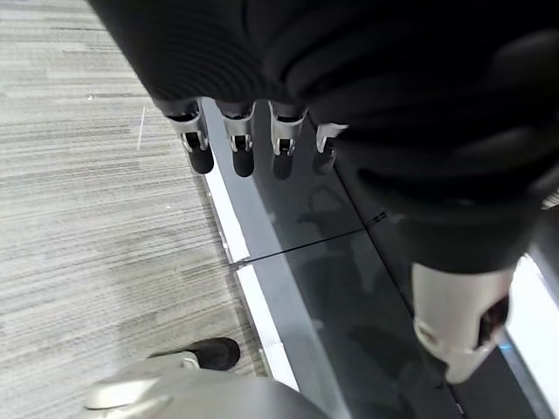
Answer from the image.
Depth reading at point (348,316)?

573 millimetres.

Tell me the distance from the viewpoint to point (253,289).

526 millimetres.

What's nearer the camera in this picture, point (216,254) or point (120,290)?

Point (120,290).

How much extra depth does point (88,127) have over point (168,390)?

450 millimetres.

